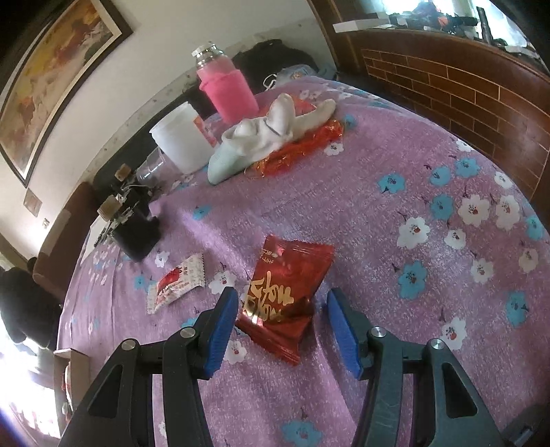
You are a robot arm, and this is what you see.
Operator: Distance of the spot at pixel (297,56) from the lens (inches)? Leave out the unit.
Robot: 39.1
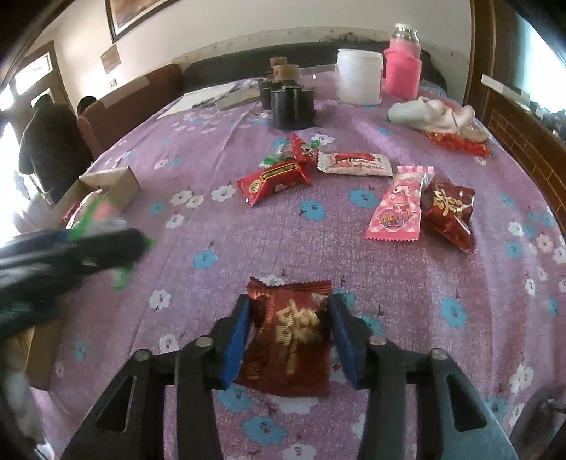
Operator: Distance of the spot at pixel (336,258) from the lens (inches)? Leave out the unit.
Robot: 5.7
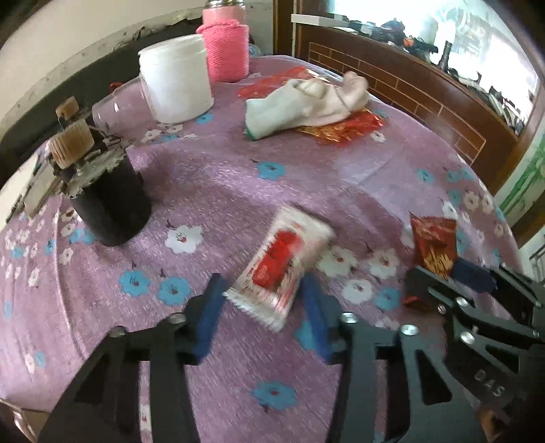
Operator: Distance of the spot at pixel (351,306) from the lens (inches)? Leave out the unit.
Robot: 4.5
